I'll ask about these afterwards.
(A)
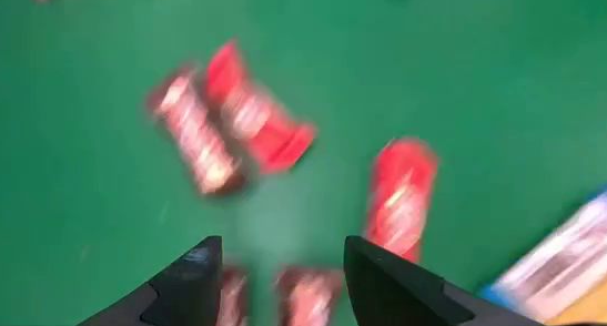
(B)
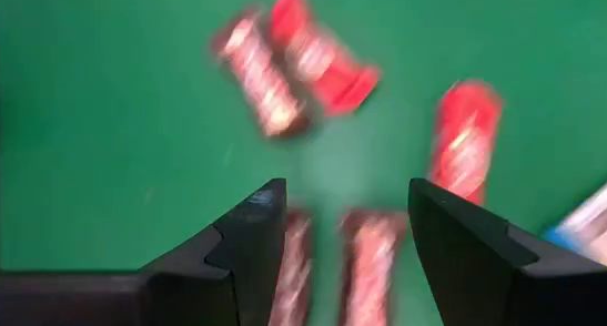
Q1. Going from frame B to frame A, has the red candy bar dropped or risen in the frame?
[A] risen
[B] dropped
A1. [B]

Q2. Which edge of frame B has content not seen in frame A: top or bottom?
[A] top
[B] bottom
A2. [B]

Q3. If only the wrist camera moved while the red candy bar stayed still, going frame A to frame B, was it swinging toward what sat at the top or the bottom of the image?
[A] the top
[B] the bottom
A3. [B]

